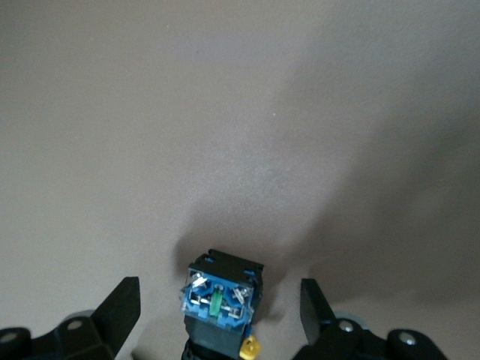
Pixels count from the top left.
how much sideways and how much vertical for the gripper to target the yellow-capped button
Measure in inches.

right: 0.6 in, down: 0.8 in

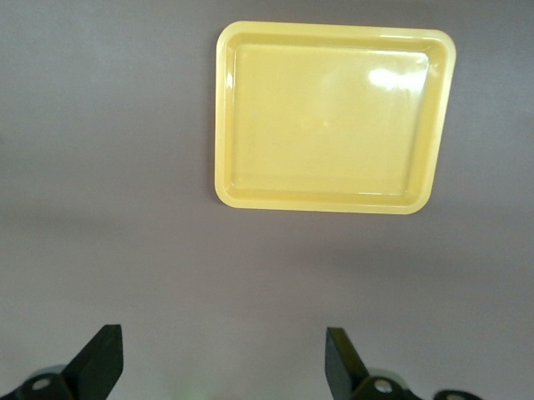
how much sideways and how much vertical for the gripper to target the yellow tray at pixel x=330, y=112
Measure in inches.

right: 5.4 in, up: 6.4 in

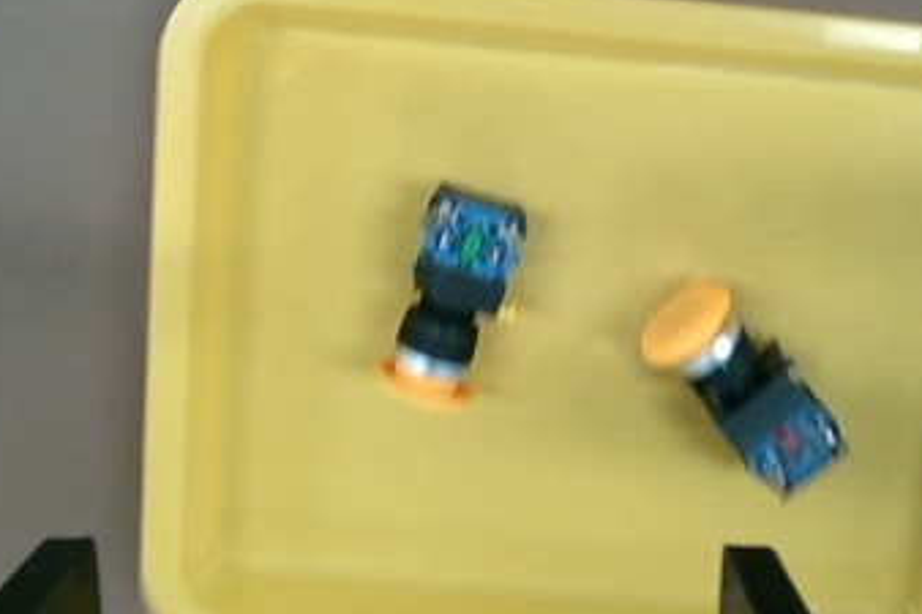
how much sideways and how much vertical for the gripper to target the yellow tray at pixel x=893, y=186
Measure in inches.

right: 6.5 in, up: 1.2 in

